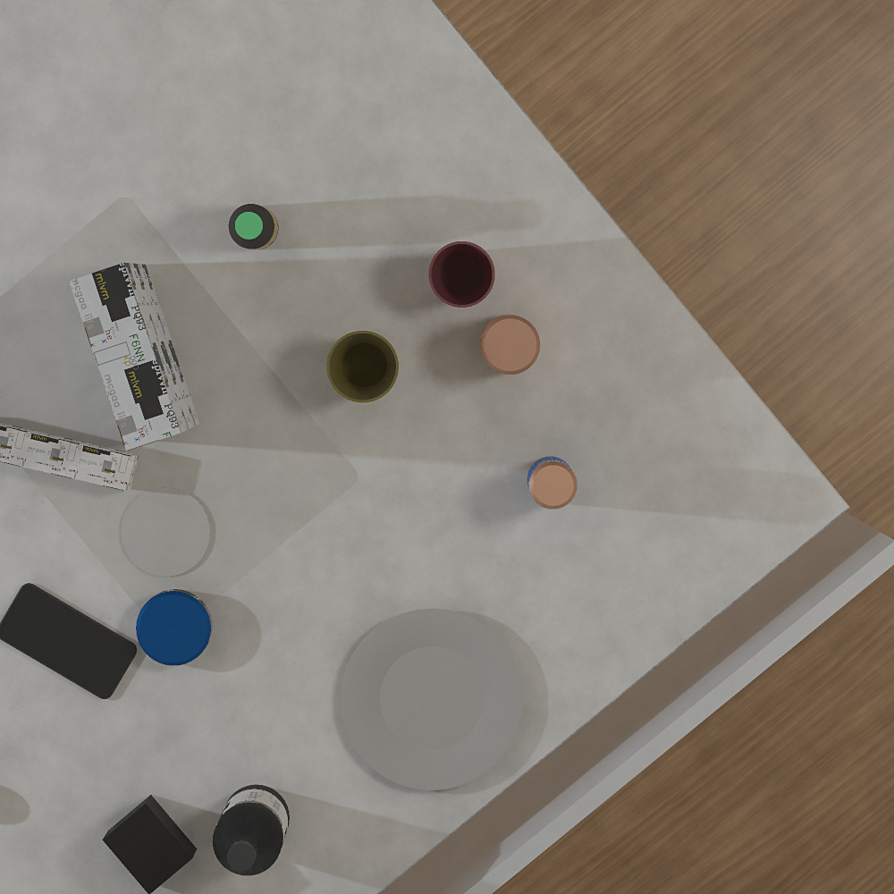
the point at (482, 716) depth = 14.1 feet
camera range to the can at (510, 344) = 13.6 feet
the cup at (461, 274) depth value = 14.0 feet
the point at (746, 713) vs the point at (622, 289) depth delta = 3.0 feet
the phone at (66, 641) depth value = 14.1 feet
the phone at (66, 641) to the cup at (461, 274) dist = 2.0 feet
